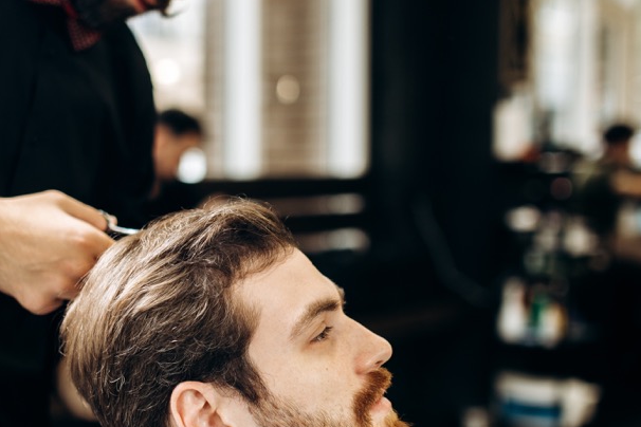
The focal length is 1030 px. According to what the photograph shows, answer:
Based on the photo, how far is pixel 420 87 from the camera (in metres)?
4.89

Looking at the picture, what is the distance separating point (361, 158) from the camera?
16.2ft

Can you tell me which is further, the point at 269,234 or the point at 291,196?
the point at 291,196

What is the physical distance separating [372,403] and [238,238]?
0.24m

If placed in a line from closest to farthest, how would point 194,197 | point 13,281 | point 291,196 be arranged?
point 13,281
point 194,197
point 291,196

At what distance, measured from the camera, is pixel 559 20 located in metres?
7.97

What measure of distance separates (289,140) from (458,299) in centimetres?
111

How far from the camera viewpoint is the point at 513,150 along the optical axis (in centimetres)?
576

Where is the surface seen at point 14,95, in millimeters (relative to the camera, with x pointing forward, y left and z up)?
(1218, 369, 142)

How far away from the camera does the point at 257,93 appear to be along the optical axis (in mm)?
4958

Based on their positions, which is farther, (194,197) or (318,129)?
(318,129)

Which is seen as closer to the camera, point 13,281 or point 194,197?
point 13,281

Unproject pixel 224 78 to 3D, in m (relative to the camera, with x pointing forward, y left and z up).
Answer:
(4.89, 0.46, 0.64)

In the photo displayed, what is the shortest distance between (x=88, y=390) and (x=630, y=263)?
5235 mm

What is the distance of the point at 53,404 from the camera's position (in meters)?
3.06

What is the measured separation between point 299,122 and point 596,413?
222 cm

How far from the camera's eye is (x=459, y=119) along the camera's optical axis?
4.80 metres

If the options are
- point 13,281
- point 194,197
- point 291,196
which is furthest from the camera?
point 291,196

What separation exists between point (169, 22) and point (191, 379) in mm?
3722

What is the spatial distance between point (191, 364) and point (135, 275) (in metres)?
0.12

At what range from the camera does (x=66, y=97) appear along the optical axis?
4.15 feet

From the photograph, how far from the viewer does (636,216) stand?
7.06 metres

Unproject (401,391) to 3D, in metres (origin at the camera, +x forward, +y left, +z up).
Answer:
(4.43, -0.35, -0.77)
